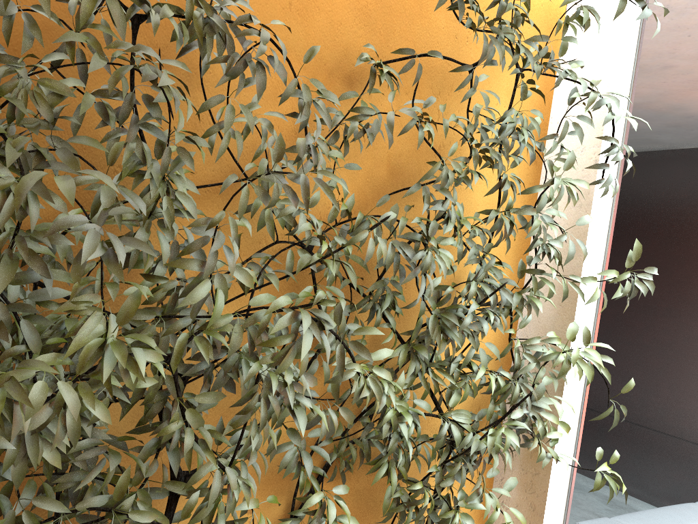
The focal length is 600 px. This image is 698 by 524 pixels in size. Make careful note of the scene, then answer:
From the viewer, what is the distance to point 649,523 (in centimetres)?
267

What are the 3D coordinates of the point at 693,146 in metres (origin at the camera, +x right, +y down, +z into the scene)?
(2.88, -0.96, 5.05)

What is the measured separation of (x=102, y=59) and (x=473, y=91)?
116 centimetres

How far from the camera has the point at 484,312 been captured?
6.04 ft

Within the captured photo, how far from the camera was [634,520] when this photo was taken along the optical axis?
2.68 m

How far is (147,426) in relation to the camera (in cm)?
138

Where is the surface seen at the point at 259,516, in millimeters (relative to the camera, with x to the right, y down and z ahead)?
(-270, 765, 1821)

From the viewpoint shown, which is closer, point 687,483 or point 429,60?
point 429,60

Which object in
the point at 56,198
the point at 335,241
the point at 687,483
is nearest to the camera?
the point at 56,198

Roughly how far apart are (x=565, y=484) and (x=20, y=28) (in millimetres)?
2222

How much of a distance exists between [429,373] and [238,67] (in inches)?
42.0

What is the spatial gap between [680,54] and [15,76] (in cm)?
334

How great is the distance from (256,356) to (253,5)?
3.19ft

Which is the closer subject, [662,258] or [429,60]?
[429,60]

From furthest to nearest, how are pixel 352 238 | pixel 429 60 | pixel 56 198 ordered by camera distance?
pixel 429 60, pixel 352 238, pixel 56 198

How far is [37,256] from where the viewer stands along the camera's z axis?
3.54 ft

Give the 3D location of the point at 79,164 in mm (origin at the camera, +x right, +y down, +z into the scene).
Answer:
(-553, -201, 1240)

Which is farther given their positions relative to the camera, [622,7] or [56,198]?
[622,7]

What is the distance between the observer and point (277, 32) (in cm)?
172

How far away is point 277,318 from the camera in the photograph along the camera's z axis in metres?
1.28

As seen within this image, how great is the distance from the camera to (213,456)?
48.8 inches

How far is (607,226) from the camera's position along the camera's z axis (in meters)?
2.23

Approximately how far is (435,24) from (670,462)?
445cm
